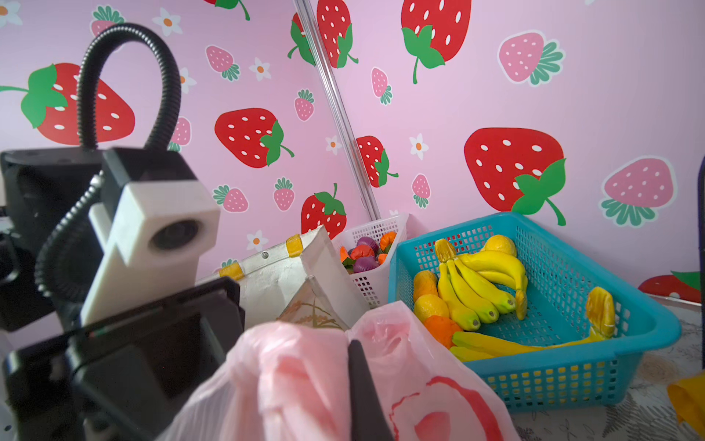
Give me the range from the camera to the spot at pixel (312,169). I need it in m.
0.825 m
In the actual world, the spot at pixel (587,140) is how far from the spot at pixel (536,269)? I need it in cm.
20.1 cm
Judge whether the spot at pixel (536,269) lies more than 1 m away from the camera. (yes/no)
no
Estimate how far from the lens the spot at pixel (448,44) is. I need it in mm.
490 mm
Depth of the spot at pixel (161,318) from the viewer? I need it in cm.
12.7 cm
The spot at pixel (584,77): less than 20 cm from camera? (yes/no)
no
